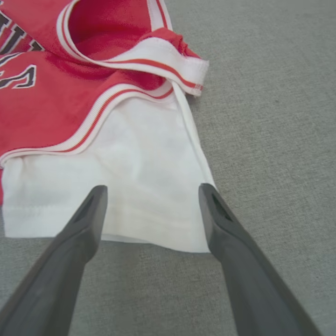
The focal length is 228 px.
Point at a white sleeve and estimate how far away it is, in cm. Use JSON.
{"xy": [124, 164], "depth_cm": 14.6}
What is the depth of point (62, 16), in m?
0.18
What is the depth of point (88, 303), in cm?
14.0
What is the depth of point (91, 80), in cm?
18.1
